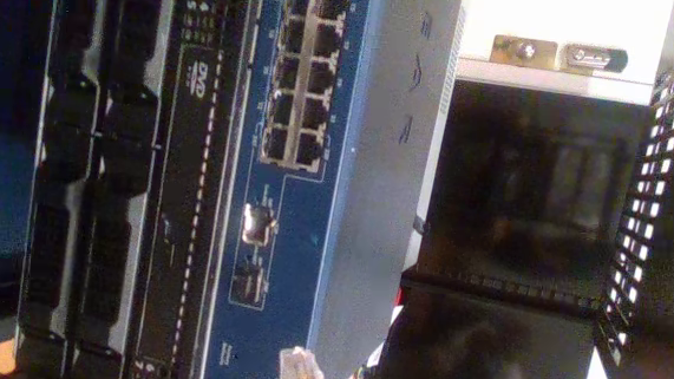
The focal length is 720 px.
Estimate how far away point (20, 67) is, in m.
0.479
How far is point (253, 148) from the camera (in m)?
0.301
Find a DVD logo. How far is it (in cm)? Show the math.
Pixel: (200, 71)
Opposite edges: (195, 94), (199, 61)
Span in the image = √((199 - 195)² + (94 - 61)²) = 33 px
True span ≈ 1.3 cm
Distance = focal length · true span / span in the image = 720 · 1.3 / 33 = 28.4 cm
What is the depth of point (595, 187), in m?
2.378
